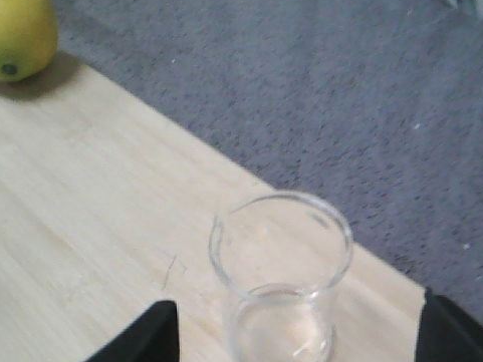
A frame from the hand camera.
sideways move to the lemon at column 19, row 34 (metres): 0.170 left
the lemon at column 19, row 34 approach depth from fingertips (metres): 0.220
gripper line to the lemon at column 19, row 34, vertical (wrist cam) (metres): 0.059 up
